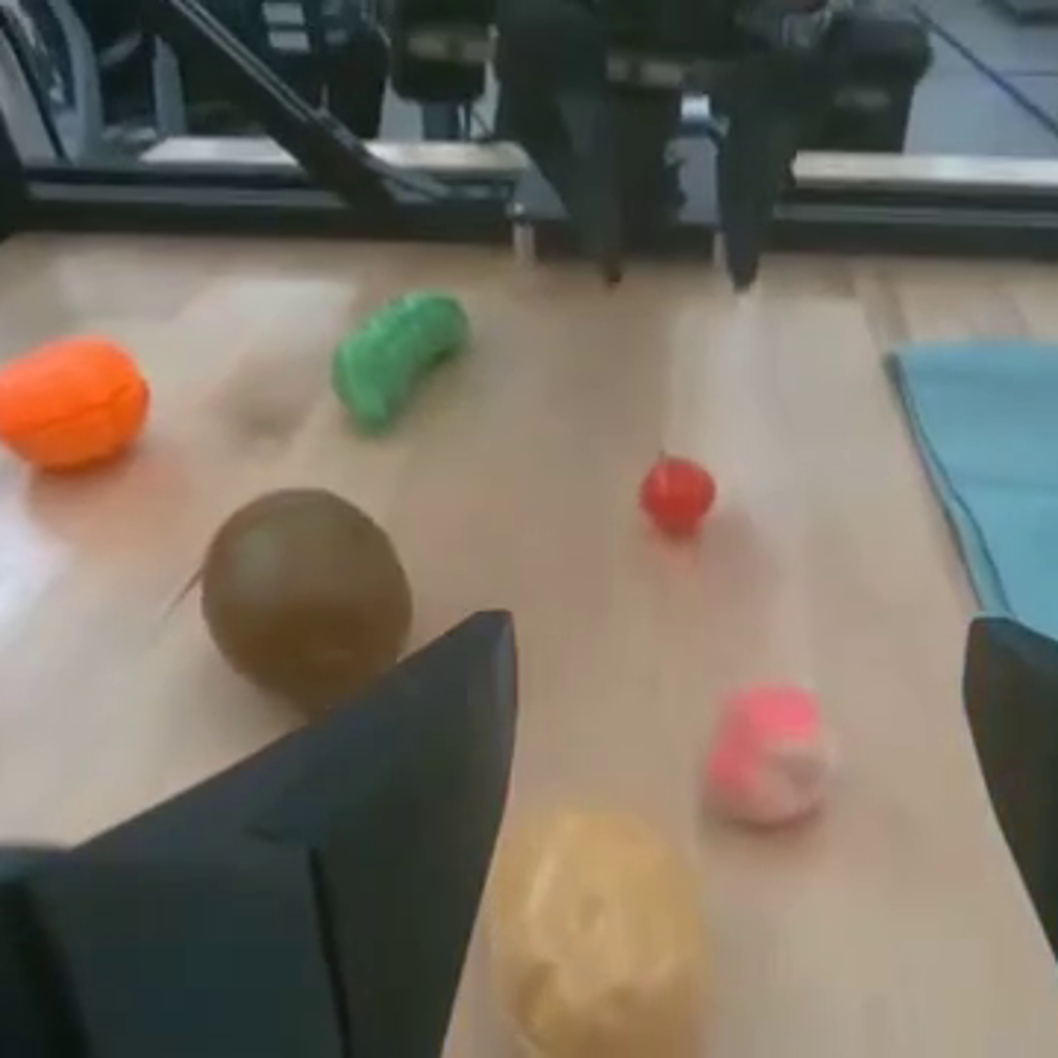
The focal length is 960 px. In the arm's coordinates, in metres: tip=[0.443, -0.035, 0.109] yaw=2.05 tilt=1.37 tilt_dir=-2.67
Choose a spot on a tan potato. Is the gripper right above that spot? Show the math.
Tan potato: at (595, 918)
Spot straight below the gripper: below the image
Error right in the image: about -0.020 m
Error up in the image: about 0.027 m
Image right, in the arm's axes = (cos(yaw), sin(yaw)) = (cos(2.05), sin(2.05)) = (-0.461, 0.887)
Image up, in the arm's axes = (-sin(yaw), cos(yaw)) = (-0.887, -0.461)
Move = error right * image right + error up * image up = -0.020 * (-0.461, 0.887) + 0.027 * (-0.887, -0.461) = (-0.015, -0.030) m
Target = tip + move = (0.443, -0.035) + (-0.015, -0.030) = (0.428, -0.065) m
Length of the move = sqrt((-0.015)^2 + (-0.030)^2) = 0.034 m
Lined up (within 0.02 m)? 0.034 >= 0.02, so no
